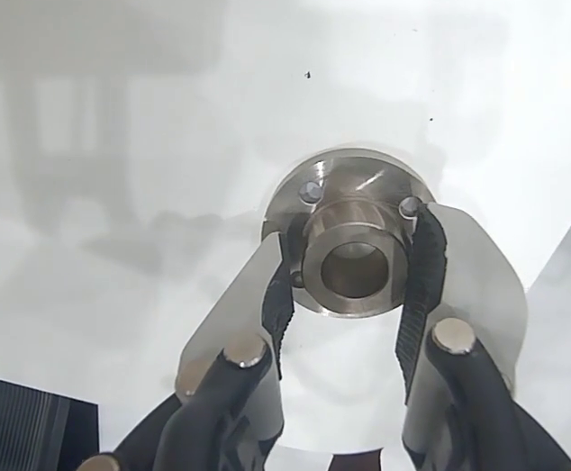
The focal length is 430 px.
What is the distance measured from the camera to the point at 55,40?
121mm

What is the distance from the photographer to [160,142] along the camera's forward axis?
0.423 ft

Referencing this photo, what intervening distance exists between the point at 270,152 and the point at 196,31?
36 millimetres

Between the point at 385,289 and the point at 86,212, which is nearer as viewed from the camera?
the point at 385,289

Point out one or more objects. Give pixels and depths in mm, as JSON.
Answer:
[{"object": "steel bushing", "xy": [353, 210], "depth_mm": 114}]

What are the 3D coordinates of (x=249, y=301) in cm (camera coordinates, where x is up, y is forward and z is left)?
(-1.5, 10.0, 0.9)

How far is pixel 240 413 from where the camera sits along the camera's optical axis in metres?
0.08

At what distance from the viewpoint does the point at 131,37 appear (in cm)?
11.8

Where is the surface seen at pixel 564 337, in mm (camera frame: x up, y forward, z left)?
(-233, 878, -615)

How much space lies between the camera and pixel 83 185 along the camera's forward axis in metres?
0.14

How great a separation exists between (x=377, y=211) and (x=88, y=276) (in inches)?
3.84

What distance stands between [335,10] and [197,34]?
36mm

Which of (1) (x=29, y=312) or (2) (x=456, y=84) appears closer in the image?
(2) (x=456, y=84)

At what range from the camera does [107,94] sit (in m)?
0.12

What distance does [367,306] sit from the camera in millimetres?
112

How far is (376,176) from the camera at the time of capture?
0.12 m

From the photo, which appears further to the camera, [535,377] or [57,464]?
[535,377]

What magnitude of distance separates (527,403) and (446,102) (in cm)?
109.4
